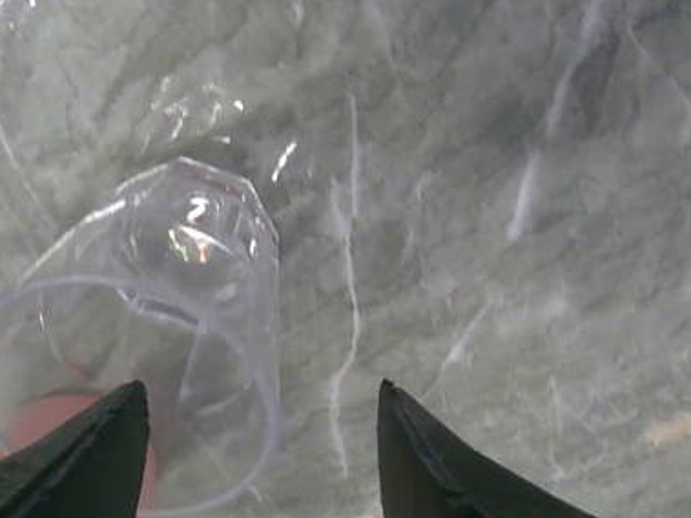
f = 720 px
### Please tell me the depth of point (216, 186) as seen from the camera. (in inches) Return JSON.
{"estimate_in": 7.5}

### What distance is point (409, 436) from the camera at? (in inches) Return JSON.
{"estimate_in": 4.3}

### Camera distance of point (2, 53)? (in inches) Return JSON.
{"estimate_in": 6.9}

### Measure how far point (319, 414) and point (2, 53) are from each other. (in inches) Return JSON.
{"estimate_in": 5.5}

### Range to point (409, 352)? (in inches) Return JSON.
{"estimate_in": 8.5}

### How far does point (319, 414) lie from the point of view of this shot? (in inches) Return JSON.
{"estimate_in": 9.1}

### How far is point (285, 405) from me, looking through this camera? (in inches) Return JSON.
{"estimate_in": 9.0}

